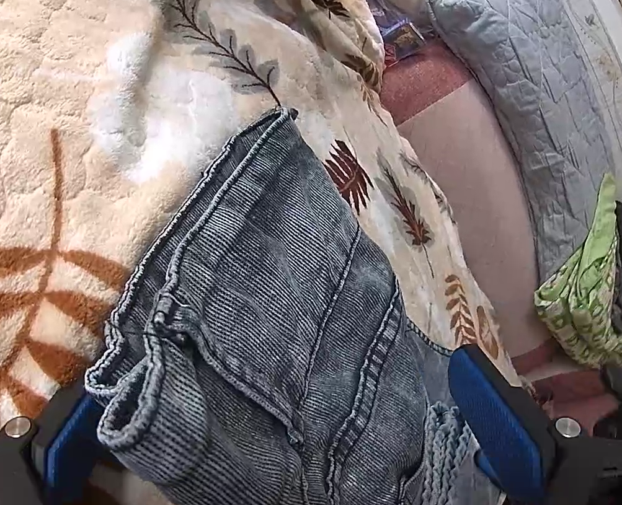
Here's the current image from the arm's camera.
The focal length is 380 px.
If you measured straight from the green patterned cloth at column 588, row 302 to the point at column 526, row 92 with a ruler, what would you get?

16.5 inches

Could you work out the distance between the spot at column 526, row 77 and the point at column 464, row 184?

9.3 inches

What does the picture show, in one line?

A gripper's view of a grey denim garment on a leaf-patterned cream blanket, with other fabrics around it.

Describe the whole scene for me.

A dark grey denim garment lies bunched up on a cream blanket with a brown and orange leaf pattern, between the two blue-padded gripper jaws. Beyond the blanket there is a pink and reddish fabric surface and a grey quilted cover. A green patterned cloth sits at the right edge.

Estimate the camera's range to the point at column 464, row 184.

26.0 inches

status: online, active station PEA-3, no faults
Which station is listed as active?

The active station is PEA-3.

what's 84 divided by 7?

It's 12.

